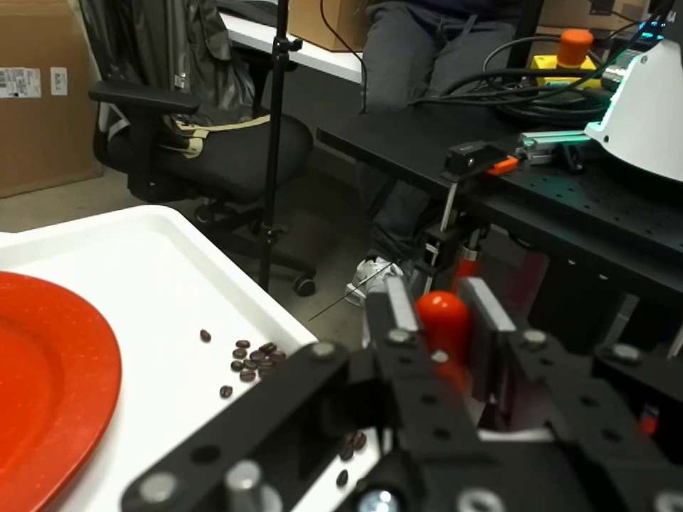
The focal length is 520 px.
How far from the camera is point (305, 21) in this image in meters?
1.372

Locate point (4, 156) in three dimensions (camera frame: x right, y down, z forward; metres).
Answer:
(-1.151, -0.340, 1.769)

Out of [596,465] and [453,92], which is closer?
[596,465]

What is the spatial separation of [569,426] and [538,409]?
1.5 cm

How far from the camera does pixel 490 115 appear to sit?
2.359 ft

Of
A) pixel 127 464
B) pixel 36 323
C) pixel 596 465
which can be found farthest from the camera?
pixel 36 323

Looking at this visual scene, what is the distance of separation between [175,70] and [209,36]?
0.159 metres

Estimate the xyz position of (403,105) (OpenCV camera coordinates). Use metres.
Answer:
(0.129, -0.313, 1.084)

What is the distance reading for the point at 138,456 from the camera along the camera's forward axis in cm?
30.5

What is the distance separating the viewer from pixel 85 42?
5.932ft

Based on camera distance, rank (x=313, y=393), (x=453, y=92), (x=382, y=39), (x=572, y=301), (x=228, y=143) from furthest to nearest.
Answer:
(x=228, y=143)
(x=382, y=39)
(x=453, y=92)
(x=572, y=301)
(x=313, y=393)

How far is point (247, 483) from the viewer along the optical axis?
0.281ft

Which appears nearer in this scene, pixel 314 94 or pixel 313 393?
pixel 313 393

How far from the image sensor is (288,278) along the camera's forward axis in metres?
1.784

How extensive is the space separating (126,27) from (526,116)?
0.965 metres

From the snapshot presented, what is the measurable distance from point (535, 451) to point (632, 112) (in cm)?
50.1

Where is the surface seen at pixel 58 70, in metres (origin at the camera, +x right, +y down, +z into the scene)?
(-0.971, -0.637, 1.781)

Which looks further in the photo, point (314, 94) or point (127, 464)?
point (314, 94)

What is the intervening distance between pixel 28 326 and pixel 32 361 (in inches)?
1.12

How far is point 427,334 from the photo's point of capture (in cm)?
15.0

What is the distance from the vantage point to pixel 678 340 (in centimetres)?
37.3

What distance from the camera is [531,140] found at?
20.89 inches

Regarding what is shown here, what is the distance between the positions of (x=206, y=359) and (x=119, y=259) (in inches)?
5.80
